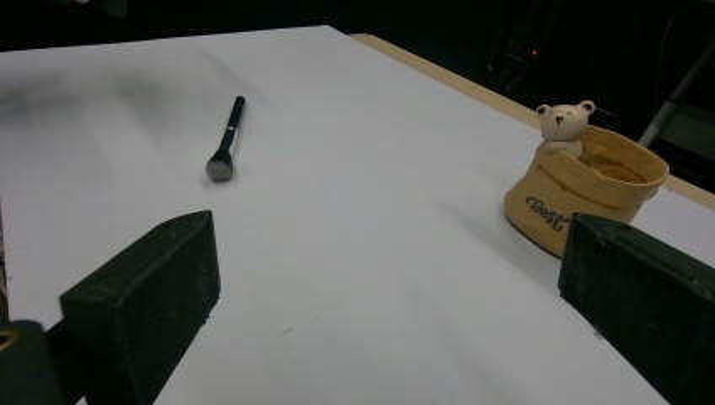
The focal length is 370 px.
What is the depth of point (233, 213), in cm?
27.8
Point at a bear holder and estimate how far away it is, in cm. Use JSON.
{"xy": [594, 174], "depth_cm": 22.9}
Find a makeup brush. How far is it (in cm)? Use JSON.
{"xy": [220, 166], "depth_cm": 29.7}
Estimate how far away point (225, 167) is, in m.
0.30
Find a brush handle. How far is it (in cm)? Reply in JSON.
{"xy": [231, 125], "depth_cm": 35.9}
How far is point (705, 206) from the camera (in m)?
0.37
